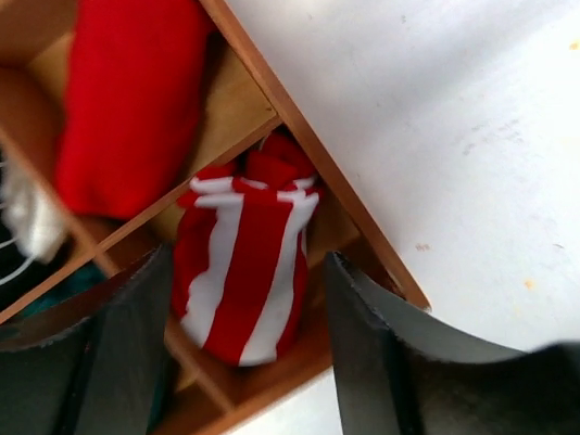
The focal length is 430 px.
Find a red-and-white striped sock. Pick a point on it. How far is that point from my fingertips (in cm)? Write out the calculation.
Where the fingertips would meet: at (248, 259), depth ≈ 14.9 cm
Red-and-white striped sock: at (241, 293), depth ≈ 16.1 cm
Forward = object depth − fingertip depth = 16.1 − 14.9 = 1.2 cm
Right of the fingertips ≈ -0.3 cm
Down from the fingertips ≈ 1.4 cm
Total distance = √(forward² + right² + down²) = √(1.2² + (-0.3)² + 1.4²) = 1.9 cm
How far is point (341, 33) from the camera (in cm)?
18.0
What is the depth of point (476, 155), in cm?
19.0
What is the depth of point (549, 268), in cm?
20.1
